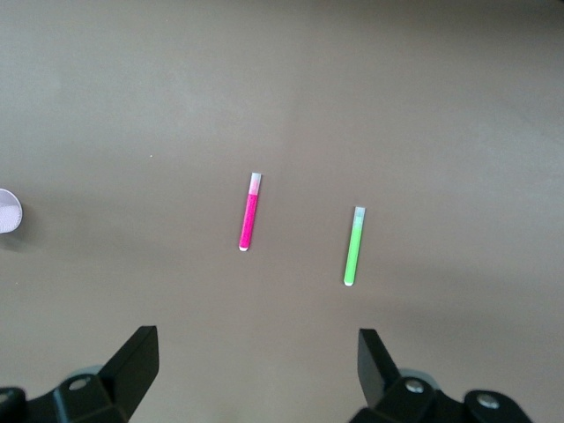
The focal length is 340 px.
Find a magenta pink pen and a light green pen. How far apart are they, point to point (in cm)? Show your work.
Magenta pink pen: pixel (256, 178), depth ≈ 56.9 cm
Light green pen: pixel (359, 211), depth ≈ 55.5 cm
Difference in the image plane ≈ 17.7 cm
Depth difference = 56.9 − 55.5 = 1.4 cm
Total distance = √(difference in the image plane² + depth difference²) = √(17.7² + 1.4²) = 17.8 cm
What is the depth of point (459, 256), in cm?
55.1
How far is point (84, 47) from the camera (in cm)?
57.5
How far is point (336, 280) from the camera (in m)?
0.576
